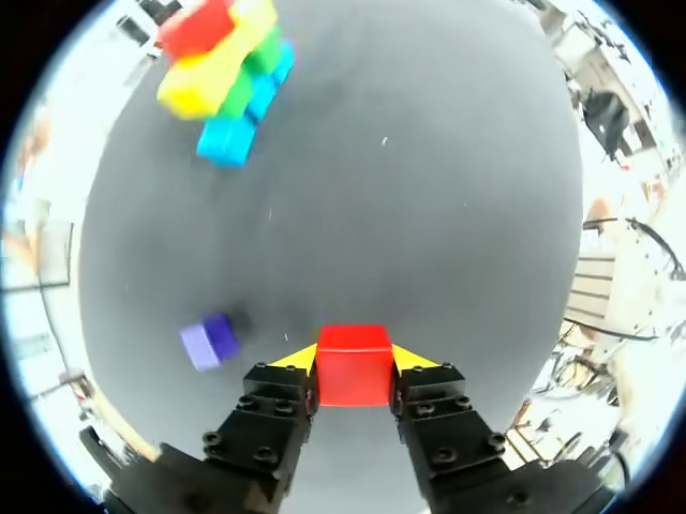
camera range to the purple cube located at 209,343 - 12.4 centimetres.
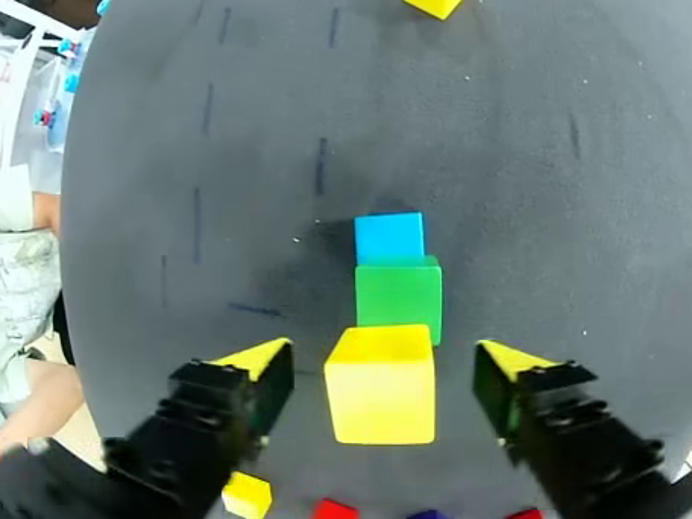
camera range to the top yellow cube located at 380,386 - 8.1 centimetres.
